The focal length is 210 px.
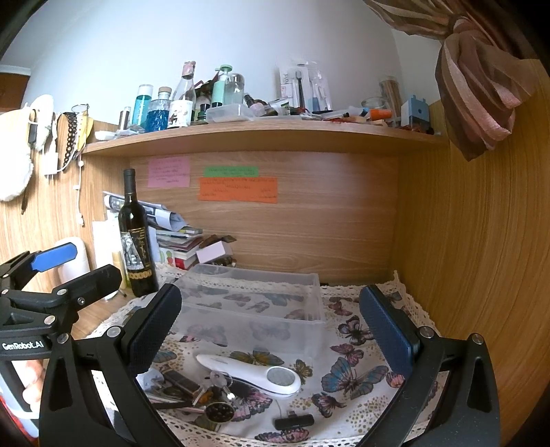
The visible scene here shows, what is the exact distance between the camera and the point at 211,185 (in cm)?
52.9

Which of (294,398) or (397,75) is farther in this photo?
(397,75)

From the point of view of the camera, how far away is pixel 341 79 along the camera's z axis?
44.1 cm

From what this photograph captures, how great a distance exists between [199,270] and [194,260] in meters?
0.067

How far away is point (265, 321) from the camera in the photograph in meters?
0.268

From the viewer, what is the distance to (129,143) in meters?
0.312

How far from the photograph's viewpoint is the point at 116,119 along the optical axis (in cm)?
54.0

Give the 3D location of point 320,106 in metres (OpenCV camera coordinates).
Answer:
(0.118, -0.281, 0.423)

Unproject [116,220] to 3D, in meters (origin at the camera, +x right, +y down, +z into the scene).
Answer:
(-0.382, -0.018, 0.430)

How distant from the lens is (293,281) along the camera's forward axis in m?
0.412

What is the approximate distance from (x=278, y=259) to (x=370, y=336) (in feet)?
1.006

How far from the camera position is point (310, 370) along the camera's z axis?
24.7 cm

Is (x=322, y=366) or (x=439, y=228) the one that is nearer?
(x=322, y=366)

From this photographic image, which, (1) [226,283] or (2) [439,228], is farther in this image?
(1) [226,283]

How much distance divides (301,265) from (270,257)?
8.4cm

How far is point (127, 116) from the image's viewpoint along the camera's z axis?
0.352m

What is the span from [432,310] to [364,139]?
324 millimetres

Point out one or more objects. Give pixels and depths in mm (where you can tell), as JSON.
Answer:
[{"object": "wine bottle", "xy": [136, 241], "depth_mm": 384}, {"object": "empty clear plastic box", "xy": [254, 303]}, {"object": "butterfly-print cloth", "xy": [347, 375], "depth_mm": 229}, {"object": "small black dongle", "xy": [294, 421]}, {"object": "dark flat stick", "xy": [180, 380], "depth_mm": 203}]
